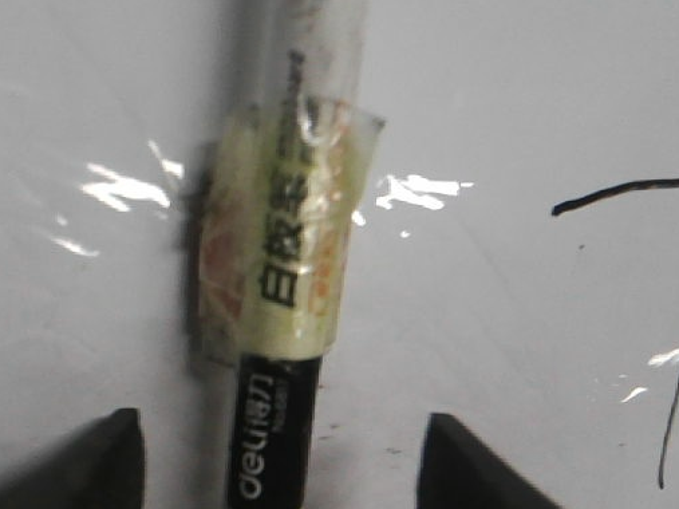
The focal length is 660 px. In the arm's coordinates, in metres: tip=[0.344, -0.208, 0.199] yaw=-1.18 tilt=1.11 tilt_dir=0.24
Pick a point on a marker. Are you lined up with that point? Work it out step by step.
Marker: at (284, 312)
Where the gripper would land, going straight down: (285, 458)
Offset right in the image ≈ -0.010 m
Offset up in the image ≈ 0.010 m
Image right, in the arm's axes = (cos(yaw), sin(yaw)) = (cos(-1.18), sin(-1.18)) = (0.381, -0.925)
Image up, in the arm's axes = (-sin(yaw), cos(yaw)) = (0.925, 0.381)
Move = offset right · image right + offset up · image up = -0.010 · (0.381, -0.925) + 0.010 · (0.925, 0.381) = (0.005, 0.013) m
Target = tip + move = (0.344, -0.208) + (0.005, 0.013) = (0.349, -0.195) m
Distance to move = √(0.005² + 0.013²) = 0.014 m
Lined up (within 0.02 m)? 0.014 < 0.02, so yes
